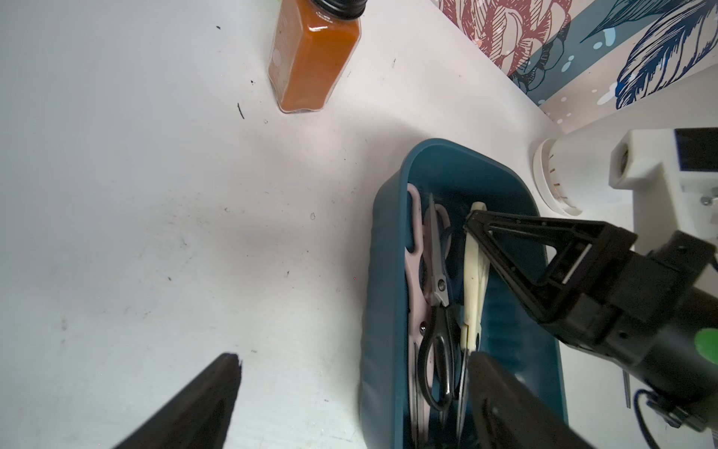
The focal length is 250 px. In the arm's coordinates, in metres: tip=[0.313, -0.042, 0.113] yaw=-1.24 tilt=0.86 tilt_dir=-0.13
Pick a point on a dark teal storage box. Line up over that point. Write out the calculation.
Dark teal storage box: pixel (442, 167)
Spot straight below the gripper: (290, 330)
Gap right in the picture: about 0.120 m
Gap up in the picture: about 0.129 m
Picture right, in the arm's axes = (cos(yaw), sin(yaw)) = (cos(-1.24), sin(-1.24)) = (0.325, -0.946)
Picture up, in the arm's axes = (-sin(yaw), cos(yaw)) = (0.946, 0.325)
Move = gap right * picture right + gap up * picture up = 0.120 * (0.325, -0.946) + 0.129 * (0.946, 0.325) = (0.161, -0.072) m
Goal = tip + move = (0.313, -0.042) + (0.161, -0.072) = (0.474, -0.114) m
Length of the move = sqrt(0.161^2 + (-0.072)^2) = 0.176 m
Lined up before the move (within 0.02 m)? 0.176 >= 0.02, so no
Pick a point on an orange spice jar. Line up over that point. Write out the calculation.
Orange spice jar: pixel (318, 33)
Spot straight below the gripper: (290, 330)
Gap right in the picture: about -0.014 m, after correcting for the viewing angle (in raw pixels, the point is right of the landing spot)
Gap up in the picture: about 0.165 m
Picture right, in the arm's axes = (cos(yaw), sin(yaw)) = (cos(-1.24), sin(-1.24)) = (0.325, -0.946)
Picture up, in the arm's axes = (-sin(yaw), cos(yaw)) = (0.946, 0.325)
Move = gap right * picture right + gap up * picture up = -0.014 * (0.325, -0.946) + 0.165 * (0.946, 0.325) = (0.152, 0.067) m
Goal = tip + move = (0.313, -0.042) + (0.152, 0.067) = (0.465, 0.025) m
Length of the move = sqrt(0.152^2 + 0.067^2) = 0.166 m
Lined up before the move (within 0.02 m)? 0.166 >= 0.02, so no
